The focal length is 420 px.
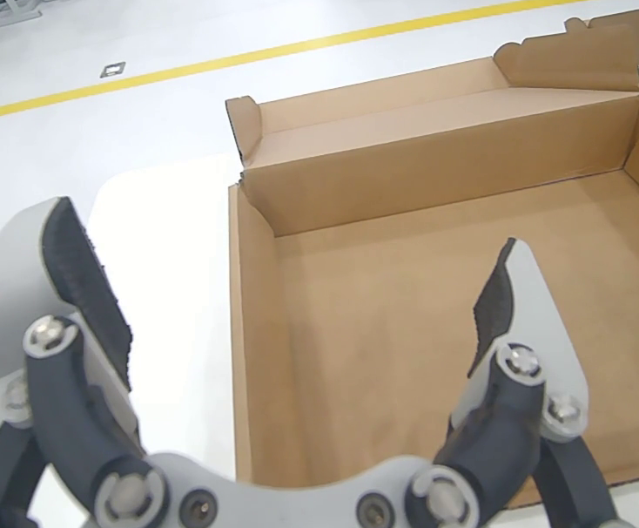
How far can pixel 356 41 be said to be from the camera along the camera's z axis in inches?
72.05

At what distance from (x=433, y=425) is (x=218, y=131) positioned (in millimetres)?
1545

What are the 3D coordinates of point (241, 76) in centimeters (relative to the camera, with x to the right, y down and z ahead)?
(-35.0, -85.0, 179.3)

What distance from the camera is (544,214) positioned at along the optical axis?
33.3 centimetres

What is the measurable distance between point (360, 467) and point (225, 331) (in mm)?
131

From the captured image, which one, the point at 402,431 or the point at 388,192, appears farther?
the point at 388,192

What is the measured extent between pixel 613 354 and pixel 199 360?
26.7 cm

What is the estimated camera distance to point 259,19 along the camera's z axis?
6.811ft

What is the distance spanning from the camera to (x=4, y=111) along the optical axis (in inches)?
75.58

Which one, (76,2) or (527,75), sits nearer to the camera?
(527,75)

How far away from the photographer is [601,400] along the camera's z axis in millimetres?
253

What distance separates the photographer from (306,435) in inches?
10.21

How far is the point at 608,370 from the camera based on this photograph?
0.860 feet

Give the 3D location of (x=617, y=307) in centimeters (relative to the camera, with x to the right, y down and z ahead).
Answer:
(19.4, 2.8, 28.3)

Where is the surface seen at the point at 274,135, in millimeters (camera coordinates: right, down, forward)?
(-51, -147, 465)

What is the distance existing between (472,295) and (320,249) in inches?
4.57

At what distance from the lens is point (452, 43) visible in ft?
5.663

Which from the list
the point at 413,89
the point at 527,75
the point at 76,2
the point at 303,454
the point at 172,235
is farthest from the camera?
the point at 76,2

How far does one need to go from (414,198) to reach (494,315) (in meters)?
0.246

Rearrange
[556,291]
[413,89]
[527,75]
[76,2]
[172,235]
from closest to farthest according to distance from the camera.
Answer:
[556,291]
[172,235]
[527,75]
[413,89]
[76,2]

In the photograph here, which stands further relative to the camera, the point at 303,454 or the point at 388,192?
the point at 388,192

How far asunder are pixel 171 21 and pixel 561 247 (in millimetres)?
2569

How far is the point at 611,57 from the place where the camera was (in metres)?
0.329
